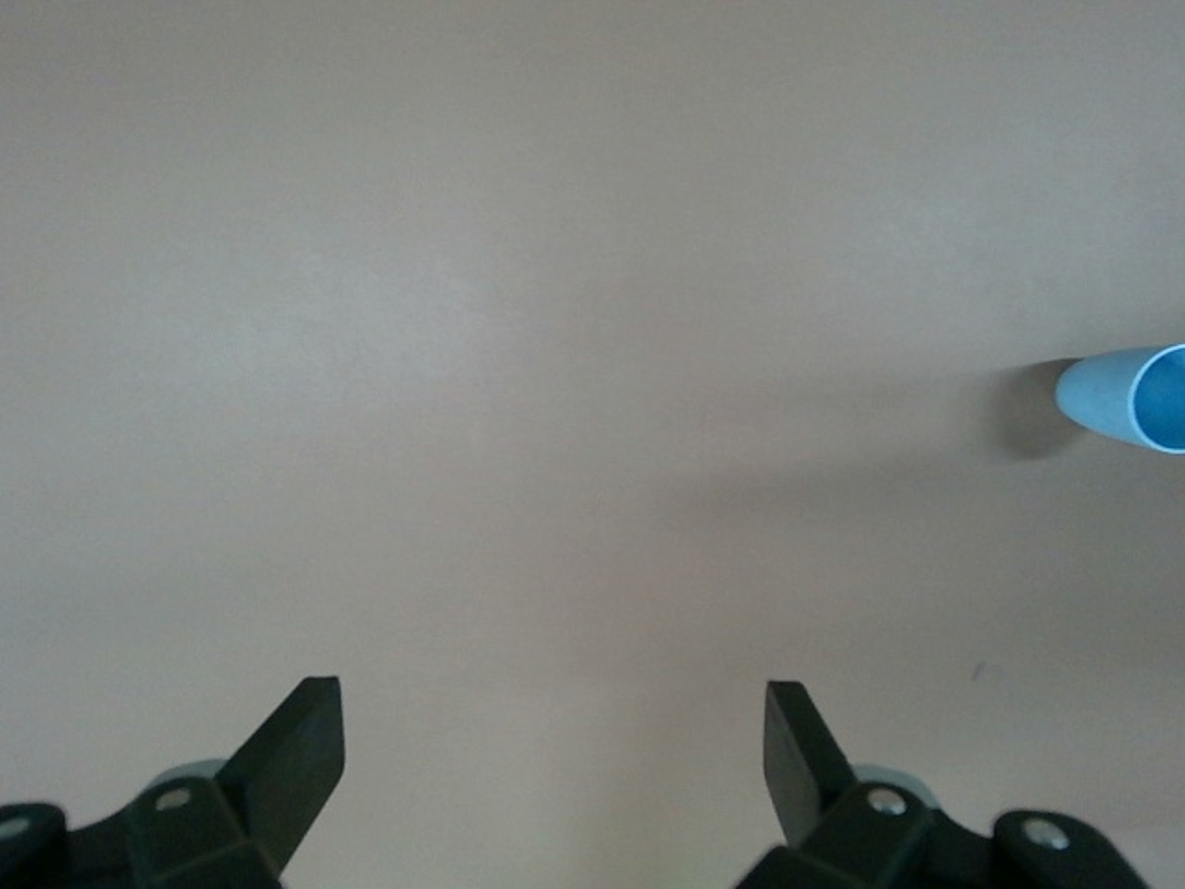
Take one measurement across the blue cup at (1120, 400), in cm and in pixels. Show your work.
True size ≈ 6.5 cm
Opposite edges: (1120, 352), (1120, 439)
Apparent size = 439 − 352 = 87 px
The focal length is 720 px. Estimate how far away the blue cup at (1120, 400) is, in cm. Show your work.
Distance from the camera = focal length × true size / apparent size = 720 × 6.5 / 87 = 53.8 cm
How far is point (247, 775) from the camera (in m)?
0.116
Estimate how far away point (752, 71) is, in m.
0.569
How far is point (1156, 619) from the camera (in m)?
0.636
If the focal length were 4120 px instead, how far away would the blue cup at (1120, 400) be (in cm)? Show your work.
Distance from the camera = focal length × true size / apparent size = 4120 × 6.5 / 87 = 307.8 cm
